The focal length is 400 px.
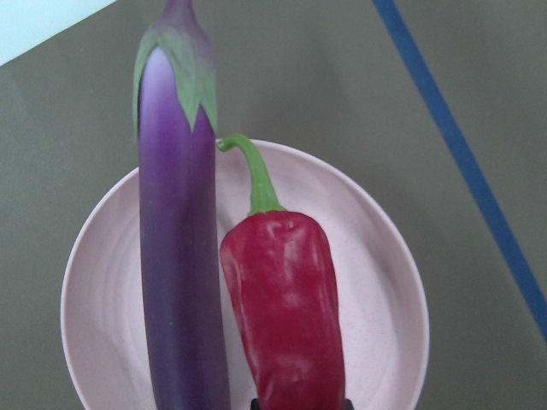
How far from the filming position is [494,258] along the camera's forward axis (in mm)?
219

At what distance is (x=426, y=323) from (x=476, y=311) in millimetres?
40

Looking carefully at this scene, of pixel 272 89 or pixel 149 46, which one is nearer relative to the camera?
pixel 149 46

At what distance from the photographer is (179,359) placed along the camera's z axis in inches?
6.91

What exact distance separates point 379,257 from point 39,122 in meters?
0.23

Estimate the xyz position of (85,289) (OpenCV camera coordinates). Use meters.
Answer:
(-0.106, 0.047, 0.224)

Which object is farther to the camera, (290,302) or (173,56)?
(173,56)

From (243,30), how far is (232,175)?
0.287 ft

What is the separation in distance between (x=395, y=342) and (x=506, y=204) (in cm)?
9.8

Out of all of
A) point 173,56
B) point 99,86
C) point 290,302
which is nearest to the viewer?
point 290,302

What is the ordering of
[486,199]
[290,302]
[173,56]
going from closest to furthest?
[290,302] → [173,56] → [486,199]

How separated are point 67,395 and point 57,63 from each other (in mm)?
214

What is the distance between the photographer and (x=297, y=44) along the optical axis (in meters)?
0.23

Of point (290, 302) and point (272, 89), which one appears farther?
point (272, 89)

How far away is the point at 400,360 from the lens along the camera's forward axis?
208 millimetres

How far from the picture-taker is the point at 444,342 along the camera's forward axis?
222 millimetres

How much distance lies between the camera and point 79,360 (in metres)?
0.22

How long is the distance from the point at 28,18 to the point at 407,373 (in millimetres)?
311

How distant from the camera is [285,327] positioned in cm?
13.0

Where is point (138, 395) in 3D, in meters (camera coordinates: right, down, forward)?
(-0.079, 0.110, 0.231)

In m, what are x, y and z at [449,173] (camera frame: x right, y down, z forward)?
(0.098, -0.018, 0.221)

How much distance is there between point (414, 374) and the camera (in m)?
0.20

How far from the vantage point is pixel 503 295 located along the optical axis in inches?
8.59
